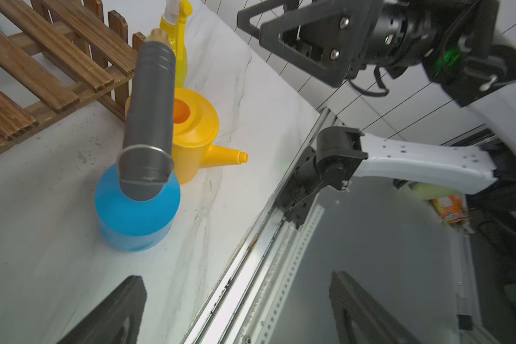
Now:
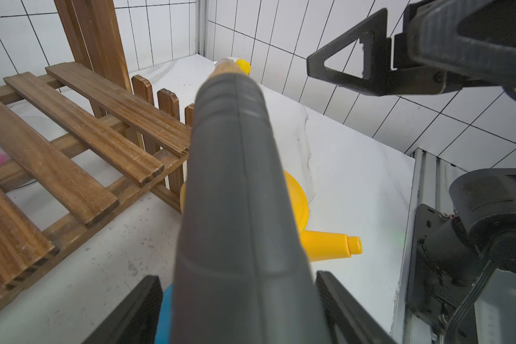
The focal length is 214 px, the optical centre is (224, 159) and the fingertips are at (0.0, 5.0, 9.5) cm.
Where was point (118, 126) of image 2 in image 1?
[70, 35]
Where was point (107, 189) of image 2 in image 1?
[69, 89]
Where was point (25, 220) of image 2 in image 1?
[8, 99]
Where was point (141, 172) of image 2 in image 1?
[96, 81]
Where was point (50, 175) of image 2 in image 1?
[19, 69]
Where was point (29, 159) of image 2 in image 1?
out of view
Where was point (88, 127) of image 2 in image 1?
[43, 31]
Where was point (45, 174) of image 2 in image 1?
[13, 67]
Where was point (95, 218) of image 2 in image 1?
[62, 107]
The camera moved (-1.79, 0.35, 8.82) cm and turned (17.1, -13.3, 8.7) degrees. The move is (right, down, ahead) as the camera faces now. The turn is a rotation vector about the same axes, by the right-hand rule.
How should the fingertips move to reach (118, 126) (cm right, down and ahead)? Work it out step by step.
Same point in image 1: (70, 35)
Lens distortion: small
With the camera's turn undone = (70, 35) rotated by (-17.1, 13.3, -8.7) degrees = (137, 134)
Parallax in x = 137 − 118 = 19 px
Pixels from centre = 137 − 224 = -87 px
Depth = (focal length × move right − pixels from centre × move ahead) / parallax = (214 × (-1.79) − (-87) × 8.82) / 19 = (-383.06 − (-767.34)) / 19 = 384.28 / 19 = 20.2 cm
Right of the camera = (x − centre x) × depth / focal length = (118 − 224) × 20.2 / 214 = -10.0 cm
Down from the camera = (y − centre y) × depth / focal length = (126 − 159) × 20.2 / 214 = -3.1 cm
Offset = (right, down, depth) − fingertips = (-10.0, -3.1, 20.2) − (0.0, 5.0, 9.5) = (-10.0, -8.1, 10.7) cm
Would the fingertips close on that exact spot? no
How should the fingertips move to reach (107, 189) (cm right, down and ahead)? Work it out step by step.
Same point in image 1: (69, 89)
Lens distortion: small
With the camera's turn undone = (69, 89) rotated by (-17.1, 13.3, -8.7) degrees = (136, 176)
Parallax in x = 136 − 107 = 29 px
Pixels from centre = 136 − 224 = -88 px
Depth = (focal length × move right − pixels from centre × move ahead) / parallax = (214 × (-1.79) − (-88) × 8.82) / 29 = (-383.06 − (-776.16)) / 29 = 393.1 / 29 = 13.6 cm
Right of the camera = (x − centre x) × depth / focal length = (107 − 224) × 13.6 / 214 = -7.4 cm
Down from the camera = (y − centre y) × depth / focal length = (189 − 159) × 13.6 / 214 = 1.9 cm
Offset = (right, down, depth) − fingertips = (-7.4, 1.9, 13.6) − (0.0, 5.0, 9.5) = (-7.4, -3.1, 4.1) cm
Would the fingertips close on that exact spot? no
